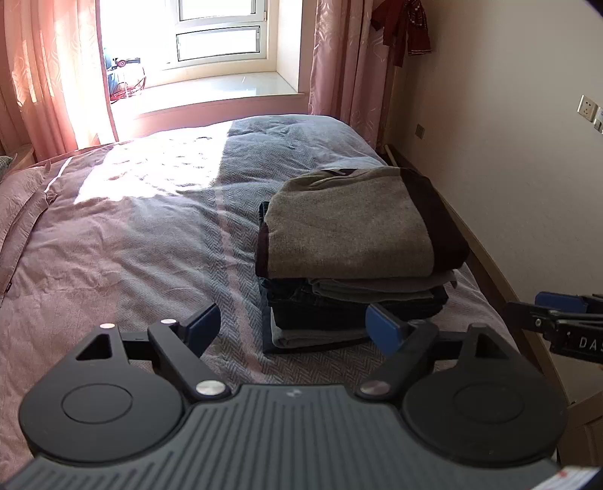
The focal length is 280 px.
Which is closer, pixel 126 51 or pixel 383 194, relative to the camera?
pixel 383 194

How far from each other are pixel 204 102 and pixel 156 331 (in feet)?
5.537

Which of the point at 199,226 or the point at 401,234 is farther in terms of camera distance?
the point at 199,226

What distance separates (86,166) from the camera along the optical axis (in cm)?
84.1

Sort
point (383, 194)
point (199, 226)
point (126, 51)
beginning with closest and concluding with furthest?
point (383, 194)
point (199, 226)
point (126, 51)

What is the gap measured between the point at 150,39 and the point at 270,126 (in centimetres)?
155.3

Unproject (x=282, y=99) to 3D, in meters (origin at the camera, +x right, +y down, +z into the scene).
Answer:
(-0.076, -0.871, 1.578)

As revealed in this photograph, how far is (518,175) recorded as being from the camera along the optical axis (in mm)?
1011

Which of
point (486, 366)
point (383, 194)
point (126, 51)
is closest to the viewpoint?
point (486, 366)

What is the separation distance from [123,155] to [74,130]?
0.697m

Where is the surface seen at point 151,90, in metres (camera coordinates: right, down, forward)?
(-1.080, -1.147, 1.720)

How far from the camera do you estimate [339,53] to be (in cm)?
133.1

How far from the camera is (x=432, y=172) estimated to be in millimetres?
1659

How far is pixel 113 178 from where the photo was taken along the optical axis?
789 millimetres

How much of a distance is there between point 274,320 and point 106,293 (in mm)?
386

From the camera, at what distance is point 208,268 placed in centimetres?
57.4

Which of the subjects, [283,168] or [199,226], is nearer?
[199,226]

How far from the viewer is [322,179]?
1.454ft

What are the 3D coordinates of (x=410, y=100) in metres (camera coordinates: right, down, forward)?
(0.812, -0.993, 1.691)

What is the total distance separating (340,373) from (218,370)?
0.202 m

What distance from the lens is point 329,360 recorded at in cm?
44.7

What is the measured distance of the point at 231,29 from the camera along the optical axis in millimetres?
1752

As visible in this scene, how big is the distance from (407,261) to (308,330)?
7.39 inches
